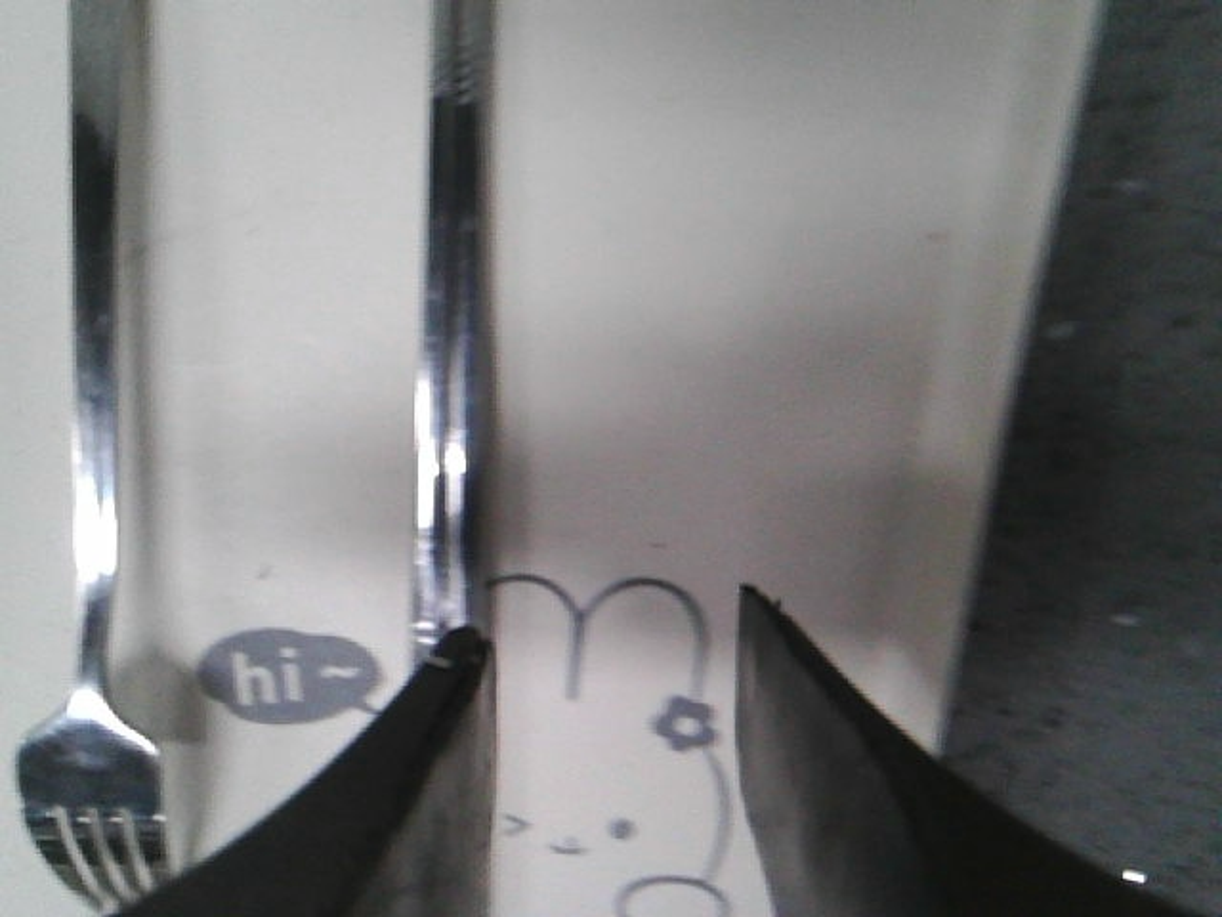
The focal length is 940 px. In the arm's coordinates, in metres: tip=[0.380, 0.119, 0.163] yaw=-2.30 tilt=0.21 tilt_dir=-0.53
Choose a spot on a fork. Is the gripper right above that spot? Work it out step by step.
Fork: pixel (86, 768)
Going straight down, the gripper lands at: (637, 578)
Gap right in the image ≈ -0.089 m
Gap up in the image ≈ -0.025 m
Image right, in the arm's axes = (cos(yaw), sin(yaw)) = (cos(-2.30), sin(-2.30)) = (-0.666, -0.746)
Image up, in the arm's axes = (-sin(yaw), cos(yaw)) = (0.746, -0.666)
Move = gap right · image right + gap up · image up = -0.089 · (-0.666, -0.746) + (-0.025) · (0.746, -0.666) = (0.041, 0.083) m
New position = tip + move = (0.380, 0.119) + (0.041, 0.083) = (0.421, 0.202) m
Length of the move = √(0.041² + 0.083²) = 0.093 m
Lined up (within 0.02 m)? 0.093 ≥ 0.02, so no
